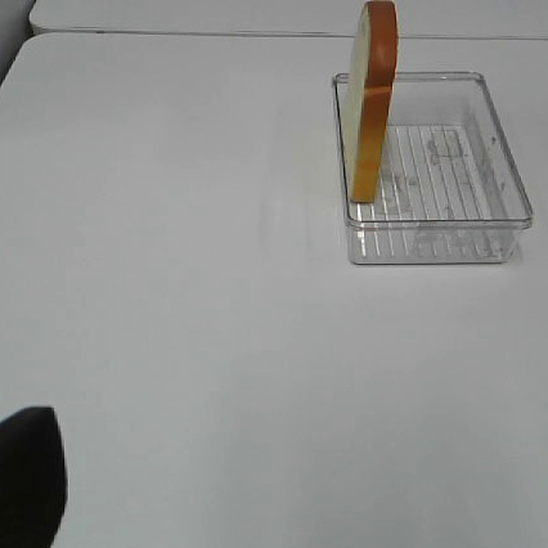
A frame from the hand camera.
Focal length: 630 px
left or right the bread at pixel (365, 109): right
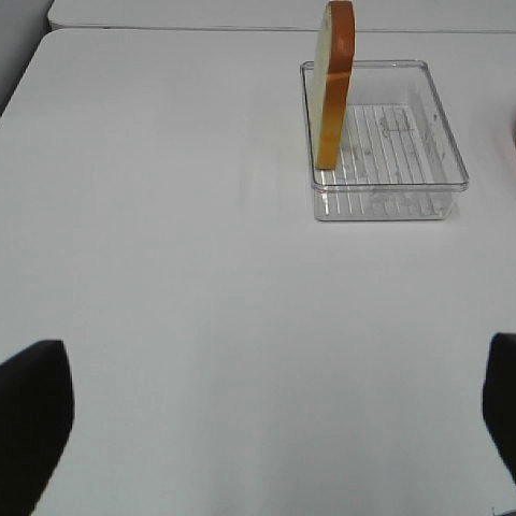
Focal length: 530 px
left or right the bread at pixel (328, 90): right
